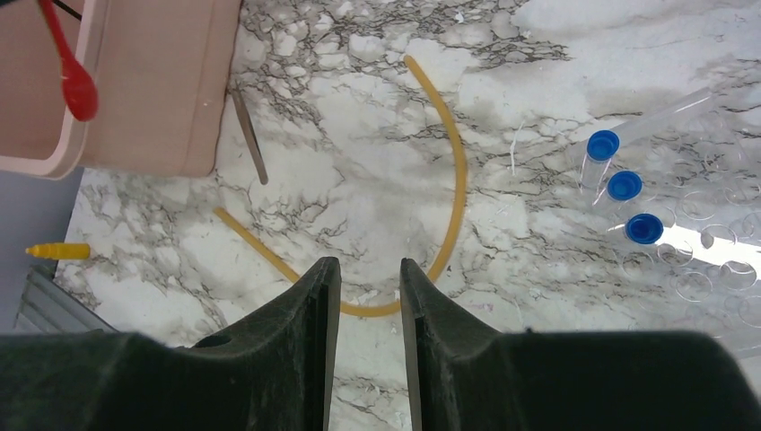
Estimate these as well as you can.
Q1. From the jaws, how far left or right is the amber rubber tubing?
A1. left 1.1 cm

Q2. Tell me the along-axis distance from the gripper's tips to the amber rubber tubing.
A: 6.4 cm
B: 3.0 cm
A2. A

